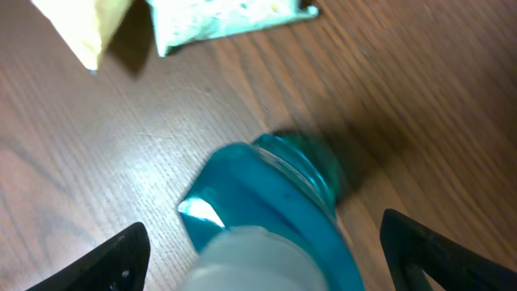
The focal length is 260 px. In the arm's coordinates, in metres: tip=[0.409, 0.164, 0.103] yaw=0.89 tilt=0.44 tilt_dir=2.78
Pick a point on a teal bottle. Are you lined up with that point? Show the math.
Teal bottle: at (266, 185)
Going straight down, the gripper lands at: (277, 186)
Gap right in the picture ≈ 0.006 m, after correcting for the viewing angle (in raw pixels, the point is left of the landing spot)
Gap up in the picture ≈ 0.023 m
Picture right, in the arm's axes = (cos(yaw), sin(yaw)) = (cos(0.89), sin(0.89)) = (0.629, 0.777)
Picture up, in the arm's axes = (-sin(yaw), cos(yaw)) = (-0.777, 0.629)
Move = gap right × picture right + gap up × picture up = 0.006 × (0.629, 0.777) + 0.023 × (-0.777, 0.629) = (-0.014, 0.019) m
New position = tip + move = (0.409, 0.164) + (-0.014, 0.019) = (0.395, 0.183) m
Distance to move = √((-0.014)² + 0.019²) = 0.024 m
Lined up (within 0.02 m)? 0.024 ≥ 0.02, so no
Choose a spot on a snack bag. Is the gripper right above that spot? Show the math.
Snack bag: at (85, 19)
Going straight down, the gripper lands at: (277, 186)
Gap right in the picture ≈ -0.126 m
Gap up in the picture ≈ 0.116 m
Picture right, in the arm's axes = (cos(yaw), sin(yaw)) = (cos(0.89), sin(0.89)) = (0.629, 0.777)
Picture up, in the arm's axes = (-sin(yaw), cos(yaw)) = (-0.777, 0.629)
Move = gap right × picture right + gap up × picture up = -0.126 × (0.629, 0.777) + 0.116 × (-0.777, 0.629) = (-0.169, -0.025) m
New position = tip + move = (0.409, 0.164) + (-0.169, -0.025) = (0.240, 0.139) m
Distance to move = √((-0.169)² + (-0.025)²) = 0.171 m
Lined up (within 0.02 m)? 0.171 ≥ 0.02, so no
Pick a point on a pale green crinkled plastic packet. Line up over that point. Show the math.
Pale green crinkled plastic packet: at (189, 20)
Going straight down, the gripper lands at: (277, 186)
Gap right in the picture ≈ -0.061 m
Gap up in the picture ≈ 0.121 m
Picture right, in the arm's axes = (cos(yaw), sin(yaw)) = (cos(0.89), sin(0.89)) = (0.629, 0.777)
Picture up, in the arm's axes = (-sin(yaw), cos(yaw)) = (-0.777, 0.629)
Move = gap right × picture right + gap up × picture up = -0.061 × (0.629, 0.777) + 0.121 × (-0.777, 0.629) = (-0.132, 0.029) m
New position = tip + move = (0.409, 0.164) + (-0.132, 0.029) = (0.277, 0.193) m
Distance to move = √((-0.132)² + 0.029²) = 0.135 m
Lined up already (within 0.02 m)? 0.135 ≥ 0.02, so no
